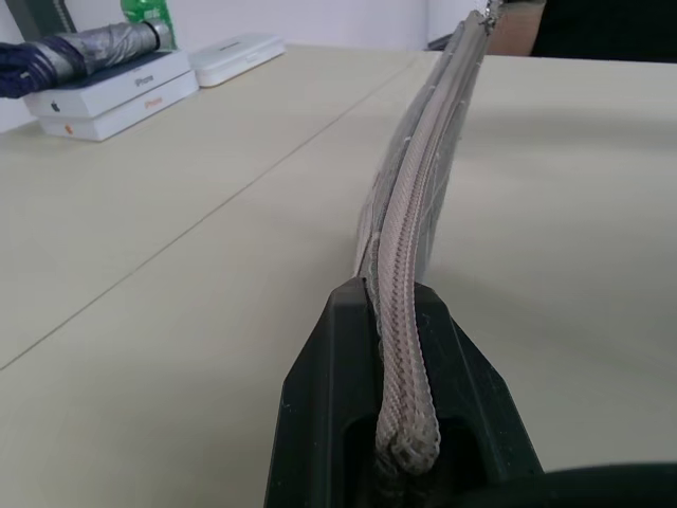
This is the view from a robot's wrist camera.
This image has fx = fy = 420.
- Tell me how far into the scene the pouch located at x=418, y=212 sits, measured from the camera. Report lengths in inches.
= 3.2
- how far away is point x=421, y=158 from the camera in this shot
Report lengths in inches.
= 3.6
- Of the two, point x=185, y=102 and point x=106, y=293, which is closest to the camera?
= point x=106, y=293
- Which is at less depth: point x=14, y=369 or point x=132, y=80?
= point x=14, y=369
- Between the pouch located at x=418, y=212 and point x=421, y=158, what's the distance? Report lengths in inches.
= 0.7
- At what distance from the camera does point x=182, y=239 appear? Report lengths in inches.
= 11.3
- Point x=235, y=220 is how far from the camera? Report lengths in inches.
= 11.8
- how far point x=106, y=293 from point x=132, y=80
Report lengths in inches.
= 12.4
